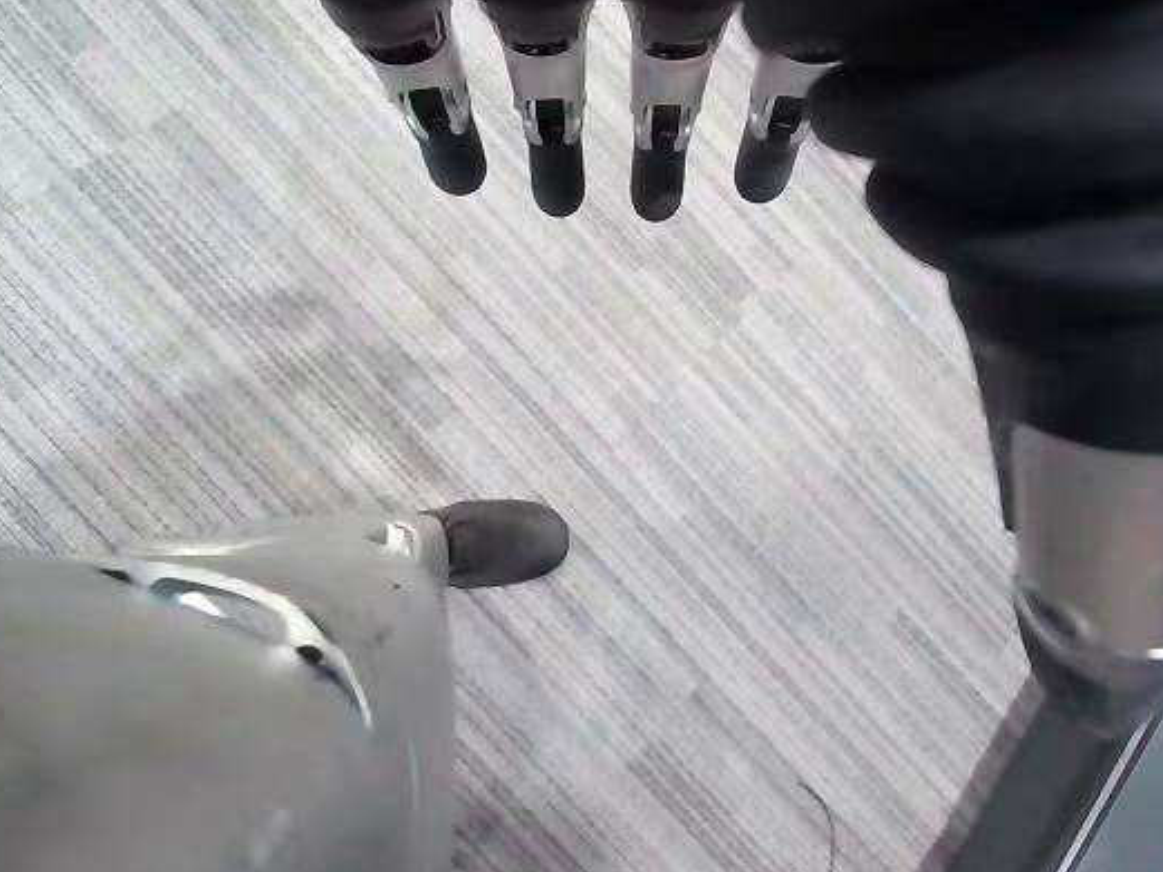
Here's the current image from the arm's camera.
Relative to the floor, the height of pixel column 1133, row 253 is 21 inches.
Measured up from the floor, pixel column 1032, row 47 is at 21 inches.
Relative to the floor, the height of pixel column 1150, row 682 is 20 inches.
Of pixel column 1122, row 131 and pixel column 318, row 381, pixel column 1122, row 131 is higher.
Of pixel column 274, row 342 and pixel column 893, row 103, pixel column 274, row 342 is lower.
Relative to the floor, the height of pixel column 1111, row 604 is 20 inches.
